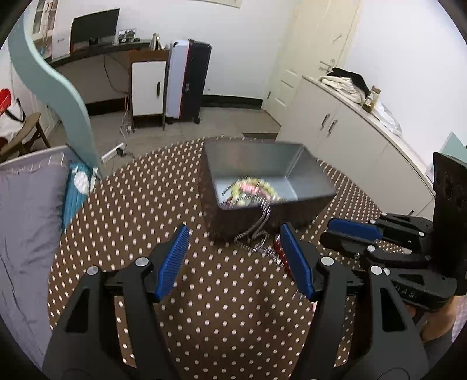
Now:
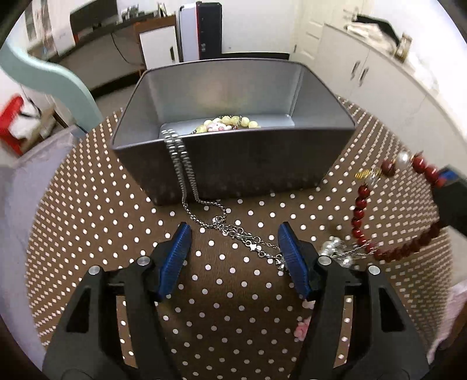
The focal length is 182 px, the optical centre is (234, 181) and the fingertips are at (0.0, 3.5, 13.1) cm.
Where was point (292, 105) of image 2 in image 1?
[290, 171]
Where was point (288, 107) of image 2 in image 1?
[286, 171]
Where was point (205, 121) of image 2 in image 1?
[236, 181]
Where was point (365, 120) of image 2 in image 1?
[336, 177]
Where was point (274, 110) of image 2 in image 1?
[277, 173]
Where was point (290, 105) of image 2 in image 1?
[288, 170]
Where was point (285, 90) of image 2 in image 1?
[286, 162]
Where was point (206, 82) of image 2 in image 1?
[234, 153]
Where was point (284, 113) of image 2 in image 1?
[283, 175]
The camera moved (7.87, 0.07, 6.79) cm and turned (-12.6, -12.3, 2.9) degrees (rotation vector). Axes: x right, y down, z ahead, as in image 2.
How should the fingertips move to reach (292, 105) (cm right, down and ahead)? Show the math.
Same point in image 1: (290, 171)
Lens distortion: too large to triangulate
Depth ≈ 16.2 cm
Right of the camera ≈ 5.7 cm
Down from the camera ≈ -7.4 cm
From the fingertips = (right, down, depth) - fingertips = (5.7, -7.4, 16.2) - (0.0, 3.5, 13.1) = (5.7, -10.9, 3.1) cm
Between the fingers? no
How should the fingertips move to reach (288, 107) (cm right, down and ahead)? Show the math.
Same point in image 1: (286, 171)
Lens distortion: small
Without the rotation = (286, 171) rotated by (12.6, 12.3, -2.9) degrees = (333, 122)
Shift in x = 333 - 288 = 45 px
Pixels from centre = 333 - 234 = 99 px
Depth = (focal length · move right - pixels from centre · move ahead) / shift = (182 · 7.87 - 99 · 6.79) / 45 = (1432.34 - 672.21) / 45 = 760.13 / 45 = 16.9 cm
Right of the camera ≈ 5.5 cm
Down from the camera ≈ -7.5 cm
From the fingertips = (right, down, depth) - fingertips = (5.5, -7.5, 16.9) - (0.0, 3.5, 13.1) = (5.5, -11.0, 3.8) cm
Between the fingers? no
